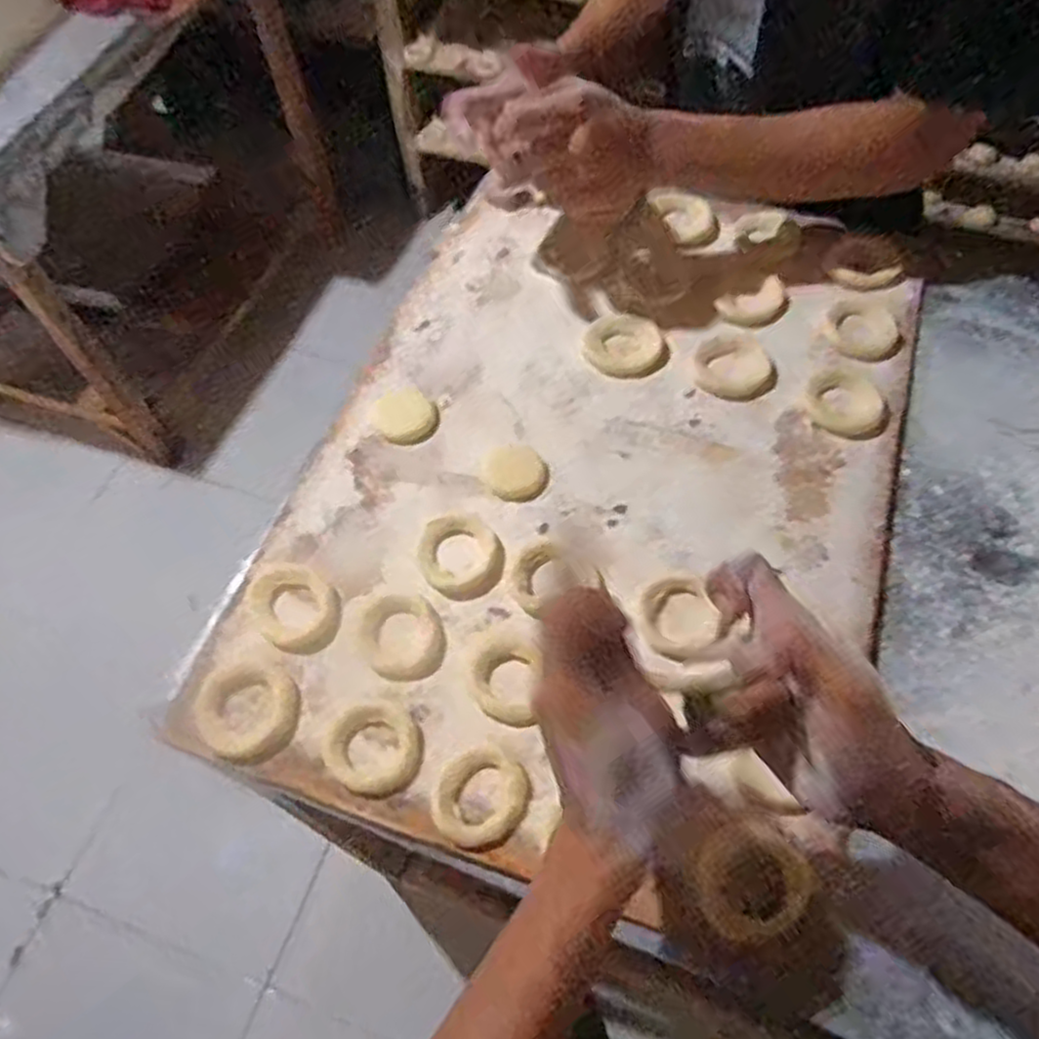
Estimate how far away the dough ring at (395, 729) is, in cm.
47.9
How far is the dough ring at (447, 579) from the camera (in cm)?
54.6
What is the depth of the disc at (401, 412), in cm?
60.8
